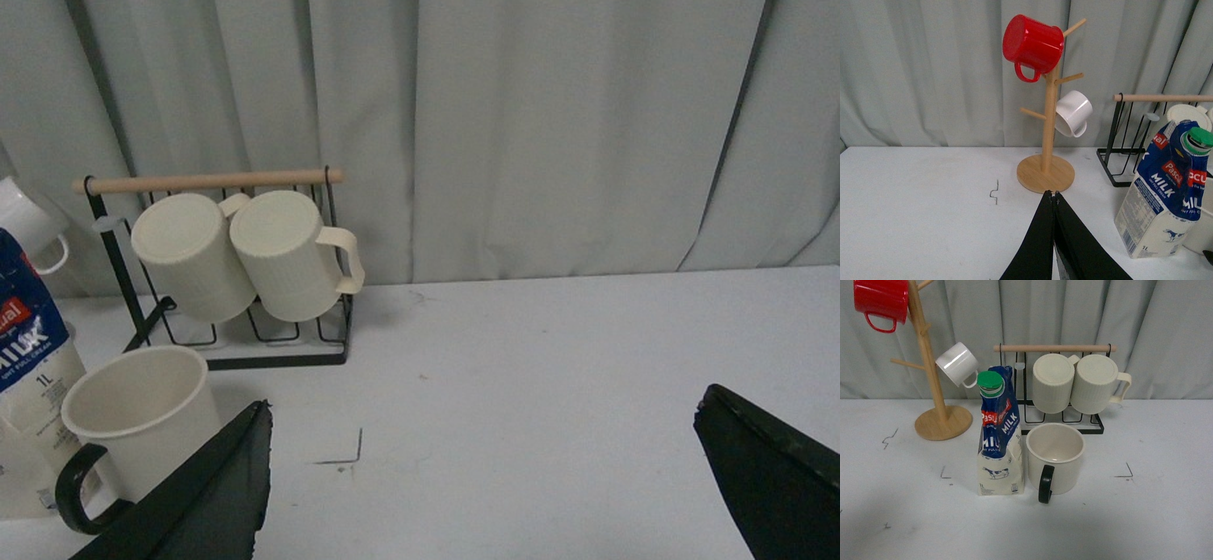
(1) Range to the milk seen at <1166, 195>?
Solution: Its depth is about 11.6 inches.
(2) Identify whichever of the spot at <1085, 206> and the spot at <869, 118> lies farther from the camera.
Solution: The spot at <869, 118>, it's more distant.
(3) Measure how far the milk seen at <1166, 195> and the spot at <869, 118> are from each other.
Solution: Looks like 23.8 inches.
